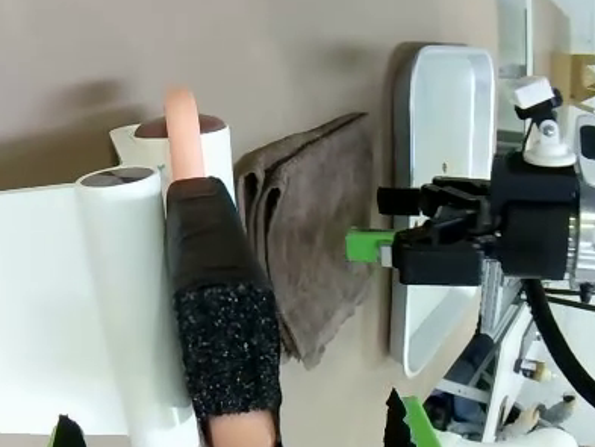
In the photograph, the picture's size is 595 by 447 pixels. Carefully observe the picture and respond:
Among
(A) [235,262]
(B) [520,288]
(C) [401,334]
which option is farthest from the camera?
(B) [520,288]

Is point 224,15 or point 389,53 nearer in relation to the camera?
point 224,15

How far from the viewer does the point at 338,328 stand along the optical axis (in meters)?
0.447

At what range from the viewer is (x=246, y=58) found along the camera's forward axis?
32.3cm

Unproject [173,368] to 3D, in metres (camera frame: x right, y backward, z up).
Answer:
(-0.041, -0.173, -0.048)

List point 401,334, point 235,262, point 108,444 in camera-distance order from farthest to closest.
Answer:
1. point 401,334
2. point 108,444
3. point 235,262

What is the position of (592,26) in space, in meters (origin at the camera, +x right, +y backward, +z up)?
(1.972, -3.132, 1.336)

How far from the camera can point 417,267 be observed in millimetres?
355

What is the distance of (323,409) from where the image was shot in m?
0.484

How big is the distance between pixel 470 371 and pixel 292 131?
2.122m

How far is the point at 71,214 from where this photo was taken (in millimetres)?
164

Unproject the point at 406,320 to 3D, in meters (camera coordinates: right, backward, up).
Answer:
(0.115, -0.558, -0.099)

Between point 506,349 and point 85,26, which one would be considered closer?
point 85,26

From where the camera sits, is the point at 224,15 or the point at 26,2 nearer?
the point at 26,2

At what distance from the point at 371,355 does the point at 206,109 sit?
13.87 inches

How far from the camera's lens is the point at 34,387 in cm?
18.5

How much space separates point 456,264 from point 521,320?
80.18 inches

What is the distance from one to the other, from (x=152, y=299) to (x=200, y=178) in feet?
0.131

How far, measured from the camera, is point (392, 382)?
24.91 inches

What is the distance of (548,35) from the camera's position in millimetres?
1944

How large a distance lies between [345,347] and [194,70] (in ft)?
1.012

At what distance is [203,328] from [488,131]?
0.717 m

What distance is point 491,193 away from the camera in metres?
0.348
